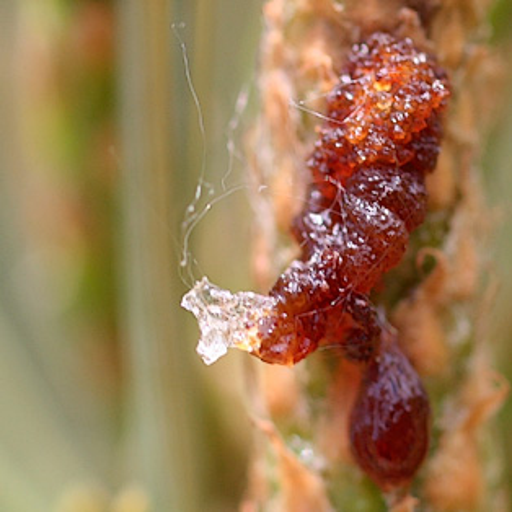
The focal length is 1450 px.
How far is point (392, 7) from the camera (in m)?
0.042
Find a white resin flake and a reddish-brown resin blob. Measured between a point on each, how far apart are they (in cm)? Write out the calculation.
White resin flake: pixel (224, 318), depth ≈ 3.9 cm
Reddish-brown resin blob: pixel (366, 245), depth ≈ 4.1 cm
Offset across the image ≈ 0.4 cm
Depth offset = 4.1 - 3.9 = 0.2 cm
Distance = √(offset across the image² + depth offset²) = √(0.4² + 0.2²) = 0.4 cm
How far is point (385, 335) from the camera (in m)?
0.043
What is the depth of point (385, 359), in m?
0.043
